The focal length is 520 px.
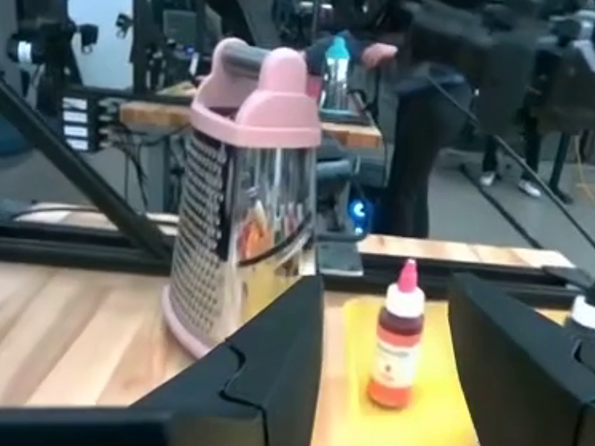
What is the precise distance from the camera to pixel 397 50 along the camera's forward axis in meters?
0.431

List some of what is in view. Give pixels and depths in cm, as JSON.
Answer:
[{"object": "bottle", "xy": [396, 349], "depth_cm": 38.4}, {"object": "grater", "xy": [240, 201], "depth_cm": 39.8}]

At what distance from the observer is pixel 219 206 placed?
16.06 inches

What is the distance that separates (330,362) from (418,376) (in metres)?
0.078

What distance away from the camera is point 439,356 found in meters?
0.479

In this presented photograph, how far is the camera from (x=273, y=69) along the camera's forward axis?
0.368m

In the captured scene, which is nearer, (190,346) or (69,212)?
(190,346)

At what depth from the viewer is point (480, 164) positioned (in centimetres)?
455.9

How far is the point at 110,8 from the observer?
8.004 feet

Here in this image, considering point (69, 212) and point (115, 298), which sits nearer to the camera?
point (115, 298)

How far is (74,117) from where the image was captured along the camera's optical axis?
1.663 meters

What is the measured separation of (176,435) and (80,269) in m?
0.599

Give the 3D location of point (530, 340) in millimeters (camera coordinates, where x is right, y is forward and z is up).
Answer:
(33, 71, -17)

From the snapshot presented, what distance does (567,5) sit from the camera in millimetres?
329

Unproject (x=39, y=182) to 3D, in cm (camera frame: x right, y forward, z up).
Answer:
(-119.4, 253.2, 19.1)

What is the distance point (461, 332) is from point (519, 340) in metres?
0.022

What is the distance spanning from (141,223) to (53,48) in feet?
4.131
